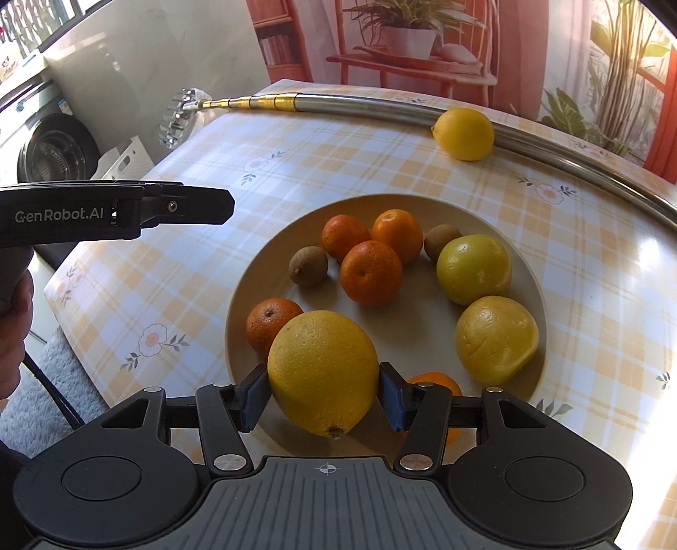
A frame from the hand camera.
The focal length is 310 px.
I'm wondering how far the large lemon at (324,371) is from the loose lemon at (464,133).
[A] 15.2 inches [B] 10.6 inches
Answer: [B]
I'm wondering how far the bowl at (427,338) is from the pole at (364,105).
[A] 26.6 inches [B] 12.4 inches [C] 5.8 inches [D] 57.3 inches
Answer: [B]
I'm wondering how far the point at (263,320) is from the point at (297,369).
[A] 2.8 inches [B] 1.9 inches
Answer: [A]
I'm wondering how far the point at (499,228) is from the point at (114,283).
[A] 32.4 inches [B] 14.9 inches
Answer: [B]
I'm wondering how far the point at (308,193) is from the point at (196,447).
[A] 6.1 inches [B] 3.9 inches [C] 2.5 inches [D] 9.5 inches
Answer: [D]
